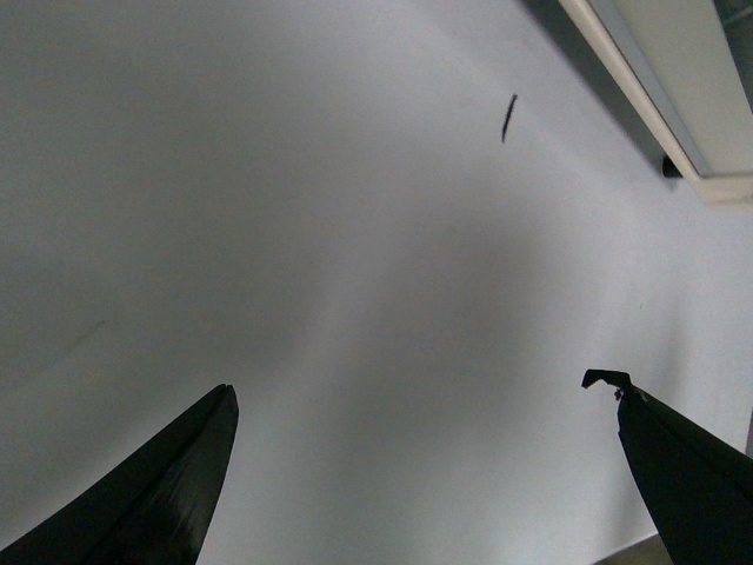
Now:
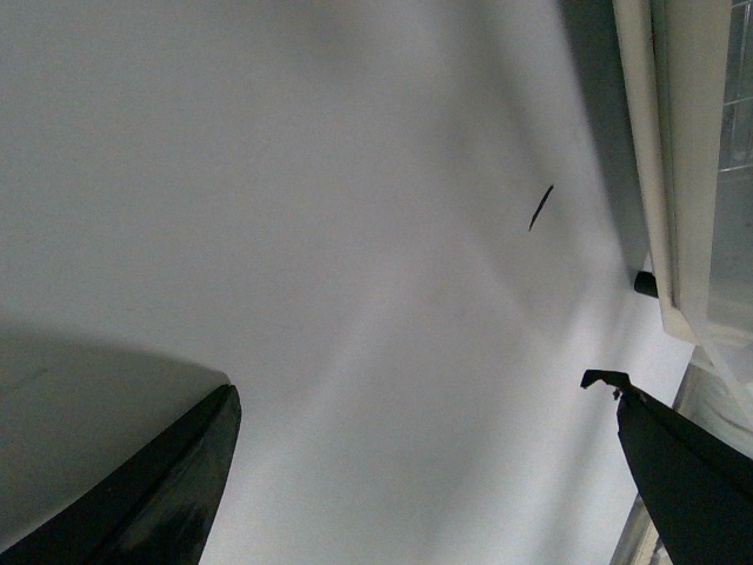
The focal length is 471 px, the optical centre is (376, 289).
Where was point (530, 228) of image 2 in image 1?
[503, 140]
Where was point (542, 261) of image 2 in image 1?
[530, 168]
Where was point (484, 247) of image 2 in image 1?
[455, 167]
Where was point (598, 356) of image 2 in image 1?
[639, 251]
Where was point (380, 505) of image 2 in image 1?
[423, 413]
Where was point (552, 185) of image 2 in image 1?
[515, 94]
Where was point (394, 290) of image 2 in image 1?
[372, 220]
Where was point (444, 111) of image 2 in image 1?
[370, 57]
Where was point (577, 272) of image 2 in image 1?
[578, 171]
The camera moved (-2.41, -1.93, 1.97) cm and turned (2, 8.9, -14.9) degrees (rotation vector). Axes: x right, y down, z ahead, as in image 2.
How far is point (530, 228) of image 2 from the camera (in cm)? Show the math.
In image 1: (503, 140)
Lens distortion: small
Corrected for the turn = (503, 140) rotated by (-2, -8.9, 14.9) degrees = (457, 189)
Shift in x = 457 − 530 = -73 px
Pixels from centre = 457 − 376 = 81 px
Depth = (focal length × move right − pixels from centre × move ahead) ÷ shift = (471 × (-2.41) − 81 × 1.97) ÷ (-73) = (-1135.11 − 159.57) ÷ (-73) = -1294.68 ÷ (-73) = 17.7 cm
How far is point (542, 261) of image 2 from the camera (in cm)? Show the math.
In image 1: (530, 168)
Lens distortion: small
Corrected for the turn = (530, 168) rotated by (-2, -8.9, 14.9) degrees = (475, 222)
Shift in x = 475 − 542 = -67 px
Pixels from centre = 475 − 376 = 99 px
Depth = (focal length × move right − pixels from centre × move ahead) ÷ shift = (471 × (-2.41) − 99 × 1.97) ÷ (-67) = (-1135.11 − 195.03) ÷ (-67) = -1330.14 ÷ (-67) = 19.9 cm
